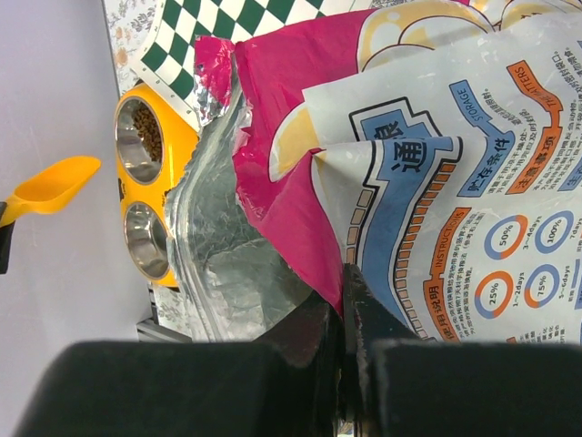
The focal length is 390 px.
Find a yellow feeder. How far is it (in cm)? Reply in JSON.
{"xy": [157, 138], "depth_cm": 63.1}
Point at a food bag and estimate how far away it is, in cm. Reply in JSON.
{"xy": [465, 155], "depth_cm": 16.5}
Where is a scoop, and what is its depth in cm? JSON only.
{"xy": [45, 193], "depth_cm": 54.5}
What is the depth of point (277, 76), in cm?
15.9
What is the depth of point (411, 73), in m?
0.163
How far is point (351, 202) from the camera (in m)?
0.145
